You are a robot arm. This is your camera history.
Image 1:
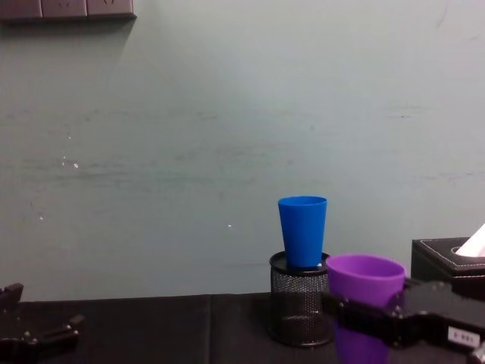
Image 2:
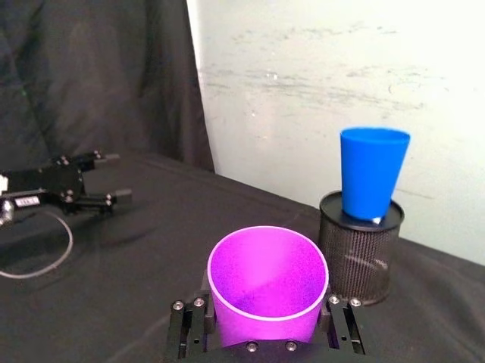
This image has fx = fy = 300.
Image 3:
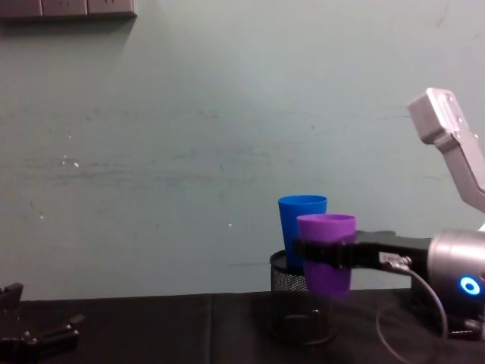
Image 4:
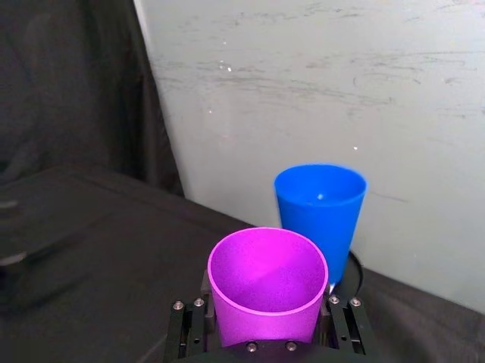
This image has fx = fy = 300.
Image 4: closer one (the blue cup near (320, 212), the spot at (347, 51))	the blue cup near (320, 212)
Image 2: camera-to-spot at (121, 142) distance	85.4 cm
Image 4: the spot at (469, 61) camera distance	42.5 cm
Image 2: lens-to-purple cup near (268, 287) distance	16.8 cm
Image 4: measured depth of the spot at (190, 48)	77.3 cm
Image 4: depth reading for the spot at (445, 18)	42.3 cm
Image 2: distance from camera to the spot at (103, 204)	35.9 cm
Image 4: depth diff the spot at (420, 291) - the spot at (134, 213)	-19.1 cm
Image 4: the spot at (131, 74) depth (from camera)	83.4 cm
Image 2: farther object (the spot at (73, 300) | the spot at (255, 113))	the spot at (255, 113)
